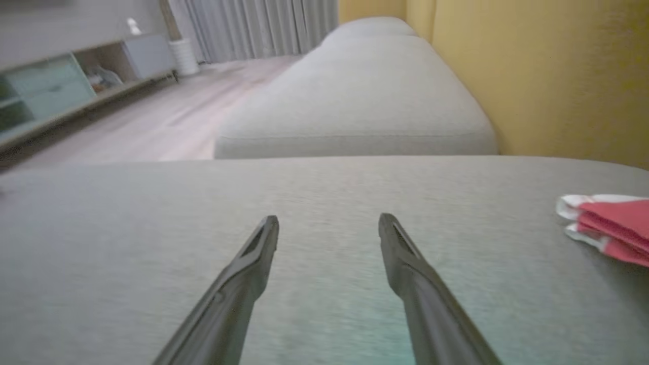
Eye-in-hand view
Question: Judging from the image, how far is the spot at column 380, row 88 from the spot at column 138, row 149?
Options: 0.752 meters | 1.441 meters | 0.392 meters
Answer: 1.441 meters

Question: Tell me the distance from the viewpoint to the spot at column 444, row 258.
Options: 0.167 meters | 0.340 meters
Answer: 0.167 meters

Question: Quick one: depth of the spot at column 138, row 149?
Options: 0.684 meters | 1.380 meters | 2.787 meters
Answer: 1.380 meters

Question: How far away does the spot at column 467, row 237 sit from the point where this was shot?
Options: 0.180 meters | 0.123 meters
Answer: 0.180 meters

